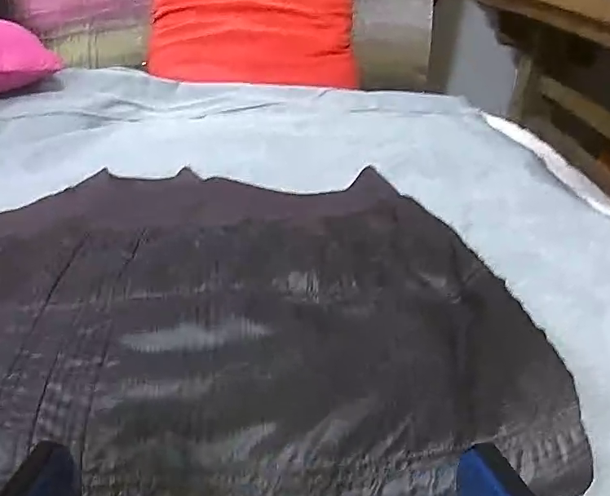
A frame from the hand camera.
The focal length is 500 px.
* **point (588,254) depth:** 0.445 m
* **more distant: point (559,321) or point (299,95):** Point (299,95)
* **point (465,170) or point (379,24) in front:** Point (465,170)
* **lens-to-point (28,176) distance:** 0.552 m
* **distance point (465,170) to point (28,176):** 0.542 m
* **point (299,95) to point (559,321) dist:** 0.554 m
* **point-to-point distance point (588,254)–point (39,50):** 0.784 m
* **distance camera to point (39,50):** 0.661 m
